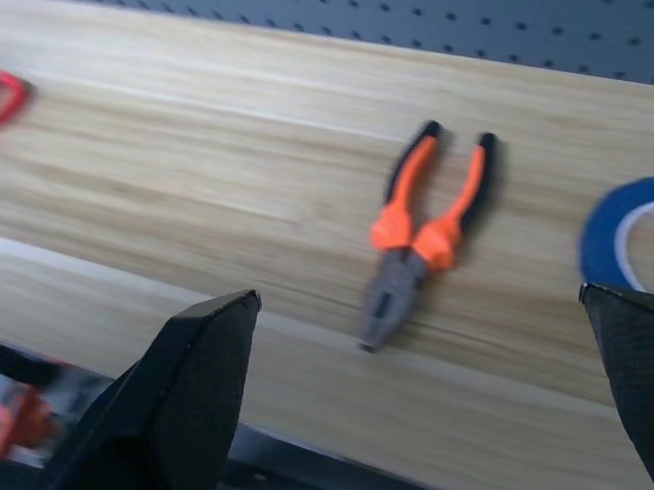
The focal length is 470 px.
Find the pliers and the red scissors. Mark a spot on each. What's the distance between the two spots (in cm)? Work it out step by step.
Pliers: pixel (413, 256), depth ≈ 22.5 cm
Red scissors: pixel (17, 90), depth ≈ 32.6 cm
Difference across the image ≈ 29.4 cm
Depth difference = 32.6 − 22.5 = 10.1 cm
Distance = √(difference across the image² + depth difference²) = √(29.4² + 10.1²) = 31.1 cm
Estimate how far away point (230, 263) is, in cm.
24.5
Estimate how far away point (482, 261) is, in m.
0.240
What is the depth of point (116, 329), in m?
0.229
